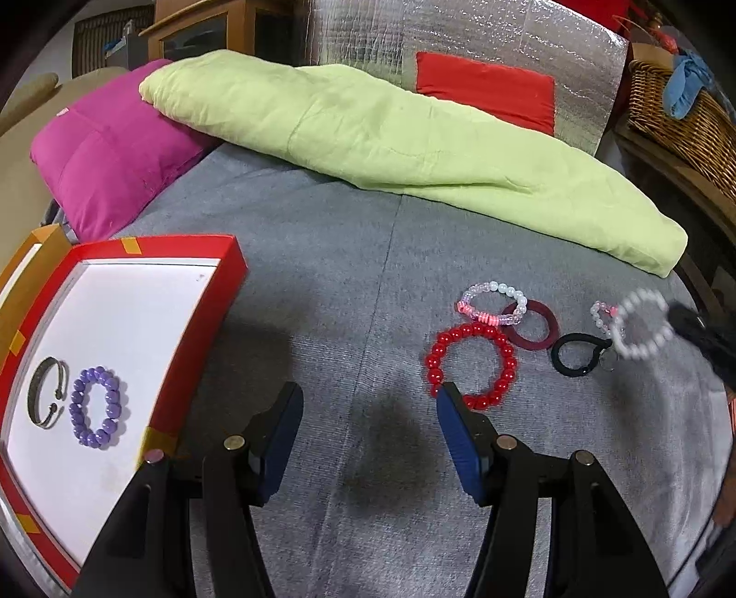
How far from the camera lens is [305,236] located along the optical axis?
9.23 inches

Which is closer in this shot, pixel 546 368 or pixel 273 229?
pixel 546 368

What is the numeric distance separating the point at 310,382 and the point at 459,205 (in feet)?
0.830

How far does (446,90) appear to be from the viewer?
0.561 metres

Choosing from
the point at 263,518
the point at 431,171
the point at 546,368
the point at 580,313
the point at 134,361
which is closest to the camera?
the point at 263,518

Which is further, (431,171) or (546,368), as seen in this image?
(431,171)

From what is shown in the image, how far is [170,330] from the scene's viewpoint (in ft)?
0.502

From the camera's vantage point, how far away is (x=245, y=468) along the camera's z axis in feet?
0.223

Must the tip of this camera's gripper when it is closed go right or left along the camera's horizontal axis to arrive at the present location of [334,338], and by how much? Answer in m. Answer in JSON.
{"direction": "left", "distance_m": 0.020}

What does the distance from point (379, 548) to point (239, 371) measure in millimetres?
124

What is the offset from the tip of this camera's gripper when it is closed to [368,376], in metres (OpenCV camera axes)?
(0.001, 0.000, 0.029)

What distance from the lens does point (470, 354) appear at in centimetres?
17.1

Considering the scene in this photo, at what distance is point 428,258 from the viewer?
0.745 feet

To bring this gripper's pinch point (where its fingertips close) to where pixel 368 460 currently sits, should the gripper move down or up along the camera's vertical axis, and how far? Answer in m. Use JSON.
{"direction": "down", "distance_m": 0.038}

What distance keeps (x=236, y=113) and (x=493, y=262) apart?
323 millimetres

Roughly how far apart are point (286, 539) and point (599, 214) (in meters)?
0.447

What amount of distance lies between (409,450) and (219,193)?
313 millimetres

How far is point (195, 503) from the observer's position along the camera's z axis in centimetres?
10.0

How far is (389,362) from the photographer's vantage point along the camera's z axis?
16.6 cm

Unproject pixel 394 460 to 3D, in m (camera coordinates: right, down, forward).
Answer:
(0.014, 0.073, 0.129)

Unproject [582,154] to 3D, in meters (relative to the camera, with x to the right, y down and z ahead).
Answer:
(0.346, -0.260, 0.299)

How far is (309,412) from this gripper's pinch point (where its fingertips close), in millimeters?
38

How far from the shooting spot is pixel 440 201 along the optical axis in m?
0.294

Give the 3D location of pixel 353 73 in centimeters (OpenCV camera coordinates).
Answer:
(-2.8, -49.3, 41.8)

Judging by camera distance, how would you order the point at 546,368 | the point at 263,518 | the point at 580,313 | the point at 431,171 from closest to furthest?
the point at 263,518
the point at 546,368
the point at 580,313
the point at 431,171

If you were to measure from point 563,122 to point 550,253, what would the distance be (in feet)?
2.322

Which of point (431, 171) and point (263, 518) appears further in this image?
point (431, 171)
